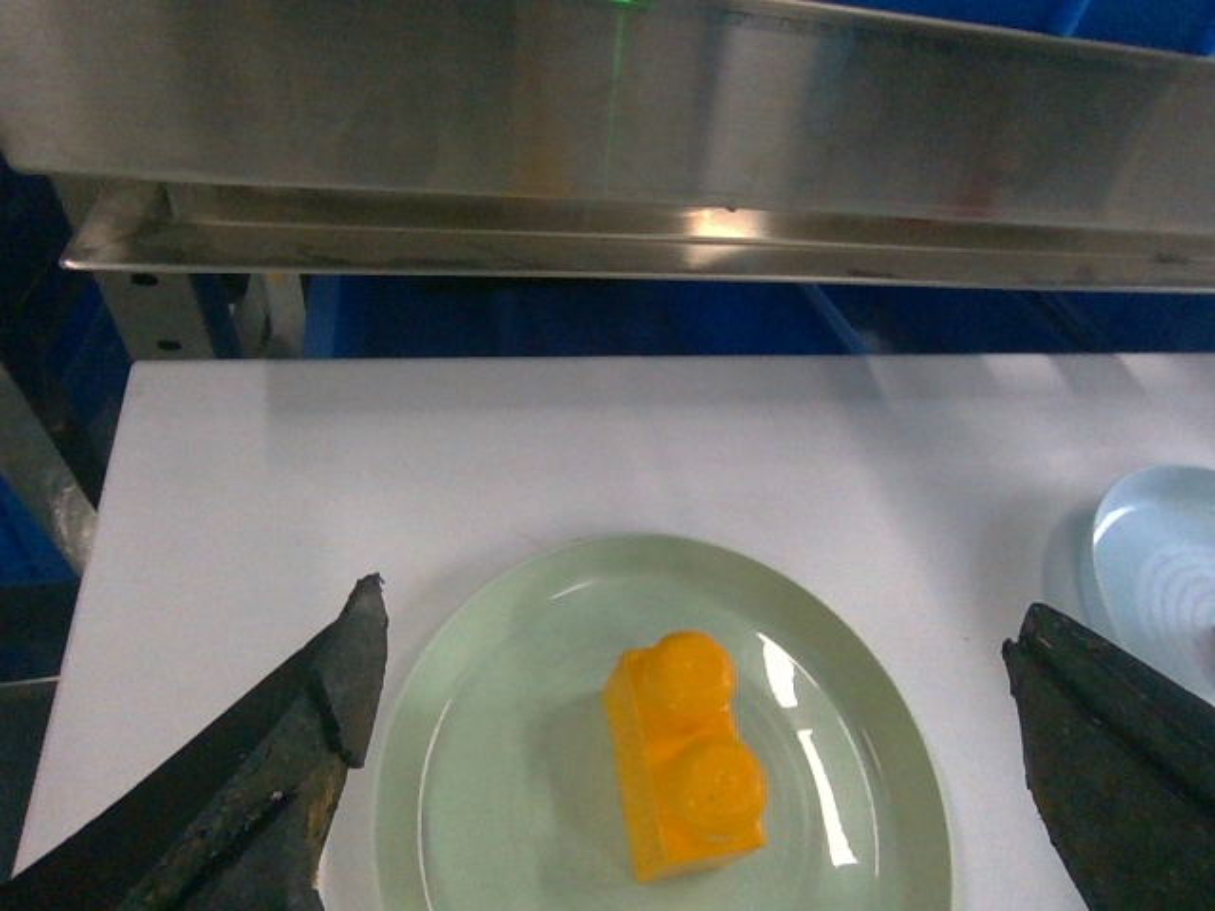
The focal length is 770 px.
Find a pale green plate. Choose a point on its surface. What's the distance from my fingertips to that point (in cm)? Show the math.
Where the fingertips would meet: pixel (691, 647), depth ≈ 10.0 cm
Pale green plate: pixel (494, 760), depth ≈ 24.6 cm
Ahead = object depth - fingertip depth = 24.6 - 10.0 = 14.6 cm
Right of the fingertips ≈ -5.1 cm
Down from the fingertips ≈ 6.9 cm
Total distance = √(ahead² + right² + down²) = √(14.6² + (-5.1)² + 6.9²) = 16.9 cm
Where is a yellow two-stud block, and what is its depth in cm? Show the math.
Position in the image: (688, 775)
Edge pixels: (664, 636), (707, 865)
Size in pixels = √((707 - 664)² + (865 - 636)²) = 233 px
True size ≈ 6.3 cm
Distance = focal length · true size / size in pixels = 770 · 6.3 / 233 = 20.8 cm
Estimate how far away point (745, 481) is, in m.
0.346
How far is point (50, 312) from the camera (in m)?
0.448
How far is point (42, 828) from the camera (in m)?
0.220
